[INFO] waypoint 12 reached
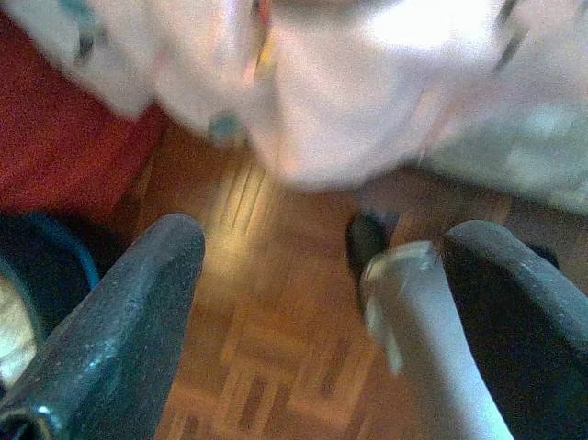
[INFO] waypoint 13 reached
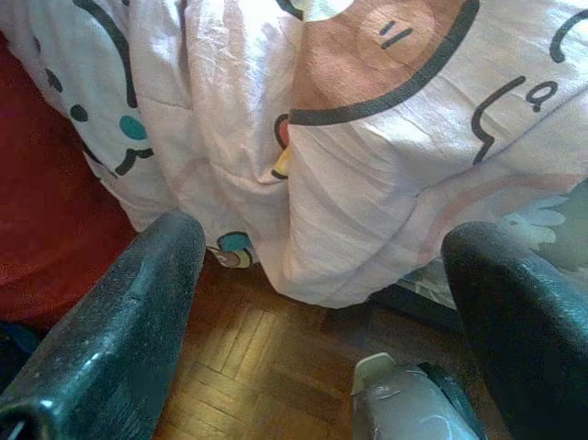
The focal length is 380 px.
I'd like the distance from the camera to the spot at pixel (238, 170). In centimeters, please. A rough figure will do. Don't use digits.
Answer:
Twenty-nine centimetres
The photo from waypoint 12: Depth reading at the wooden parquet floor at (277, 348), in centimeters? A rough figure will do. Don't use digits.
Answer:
Seventy centimetres
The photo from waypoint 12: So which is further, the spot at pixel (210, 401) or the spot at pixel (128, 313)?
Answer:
The spot at pixel (210, 401)
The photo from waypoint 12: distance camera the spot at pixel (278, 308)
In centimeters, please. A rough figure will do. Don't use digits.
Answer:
Sixty-nine centimetres
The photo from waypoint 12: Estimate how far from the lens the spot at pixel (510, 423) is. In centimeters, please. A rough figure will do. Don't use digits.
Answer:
Seven centimetres
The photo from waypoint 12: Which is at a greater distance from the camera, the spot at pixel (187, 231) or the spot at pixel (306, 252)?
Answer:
The spot at pixel (306, 252)
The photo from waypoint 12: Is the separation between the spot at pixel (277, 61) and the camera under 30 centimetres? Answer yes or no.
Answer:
Yes
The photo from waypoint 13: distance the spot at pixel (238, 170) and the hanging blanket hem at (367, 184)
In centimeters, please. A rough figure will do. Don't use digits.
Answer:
Ten centimetres
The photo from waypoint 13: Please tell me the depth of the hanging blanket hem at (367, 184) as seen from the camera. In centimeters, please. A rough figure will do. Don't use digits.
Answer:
Twenty-five centimetres
